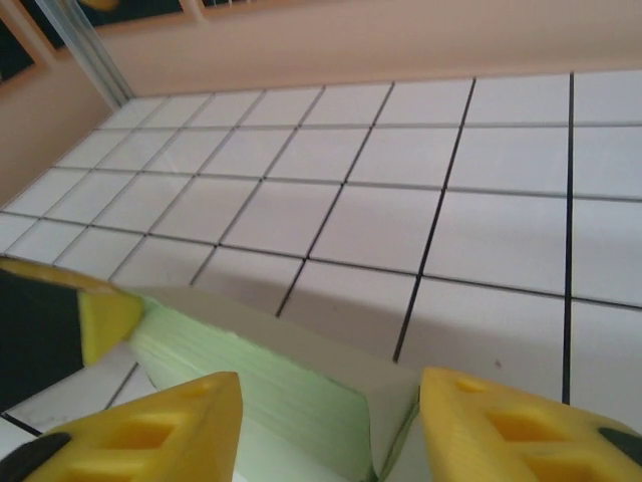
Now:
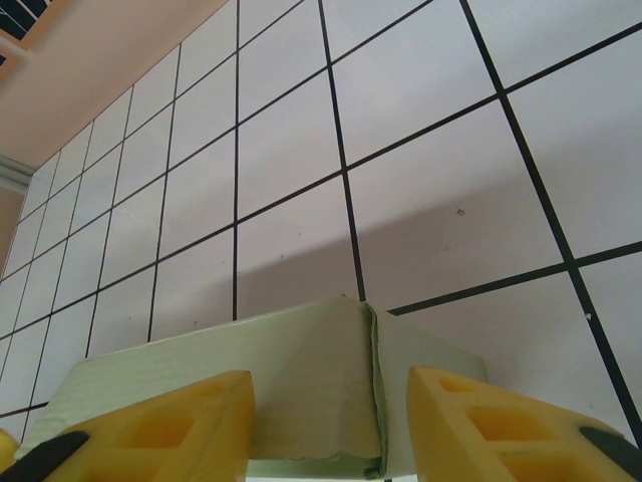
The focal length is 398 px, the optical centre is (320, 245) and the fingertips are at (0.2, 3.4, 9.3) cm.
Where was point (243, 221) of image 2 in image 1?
[311, 260]
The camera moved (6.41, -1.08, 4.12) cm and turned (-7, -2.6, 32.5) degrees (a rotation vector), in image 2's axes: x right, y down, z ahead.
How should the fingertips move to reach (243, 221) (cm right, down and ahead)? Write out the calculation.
Match in image 1: (311, 260)
Lens distortion: small
Corrected for the turn = (311, 260) rotated by (7, 2.6, -32.5) degrees = (324, 211)
Parallax in x = 324 - 243 = 81 px
Pixels from centre = 324 - 320 = 4 px
Depth = (focal length * move right - pixels from centre * move ahead) / parallax = (398 * 6.41 - 4 * 4.12) / 81 = (2551.18 - 16.48) / 81 = 2534.7 / 81 = 31.3 cm
Right of the camera = (x - centre x) * depth / focal length = (243 - 320) * 31.3 / 398 = -6.1 cm
Down from the camera = (y - centre y) * depth / focal length = (221 - 245) * 31.3 / 398 = -1.9 cm
Offset = (right, down, depth) - fingertips = (-6.1, -1.9, 31.3) - (0.2, 3.4, 9.3) = (-6.3, -5.3, 22.0) cm
Is that point where the fingertips would close? no
